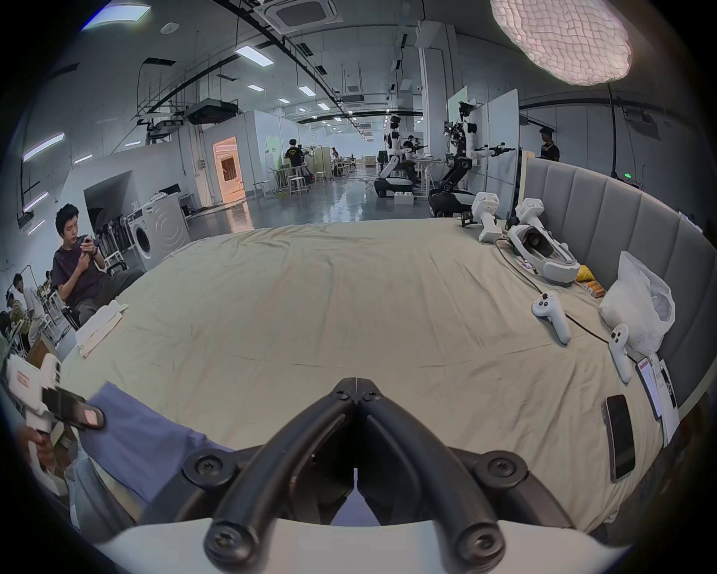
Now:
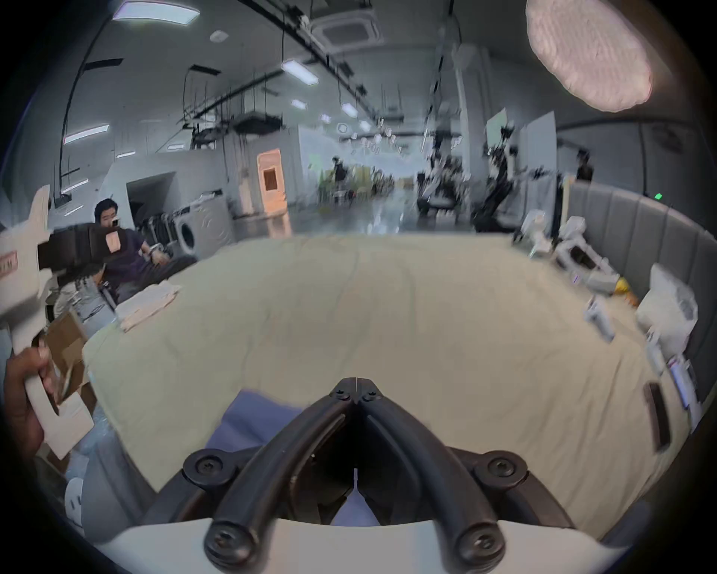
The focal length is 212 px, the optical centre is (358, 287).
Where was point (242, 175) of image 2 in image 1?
[199, 166]
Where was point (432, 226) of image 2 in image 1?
[391, 206]
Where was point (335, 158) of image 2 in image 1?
[292, 142]
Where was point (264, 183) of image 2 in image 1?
[222, 172]
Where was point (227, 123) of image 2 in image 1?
[182, 114]
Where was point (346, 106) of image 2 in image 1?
[304, 87]
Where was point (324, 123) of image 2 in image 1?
[282, 106]
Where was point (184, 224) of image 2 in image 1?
[138, 228]
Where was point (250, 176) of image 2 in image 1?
[207, 167]
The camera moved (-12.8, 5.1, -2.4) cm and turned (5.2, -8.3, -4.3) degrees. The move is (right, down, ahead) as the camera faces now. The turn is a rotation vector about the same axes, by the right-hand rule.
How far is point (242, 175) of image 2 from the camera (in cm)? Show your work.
In image 1: (199, 166)
Lens distortion: too large to triangulate
Depth by eye: about 596.5 cm
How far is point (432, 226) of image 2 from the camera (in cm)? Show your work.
In image 1: (391, 206)
Lens distortion: small
Without the rotation = (391, 206) rotated by (-5.2, 8.3, 4.3) degrees = (427, 229)
Shift in x = 427 - 432 = -5 px, too small to triangulate
Depth by eye: about 316.8 cm
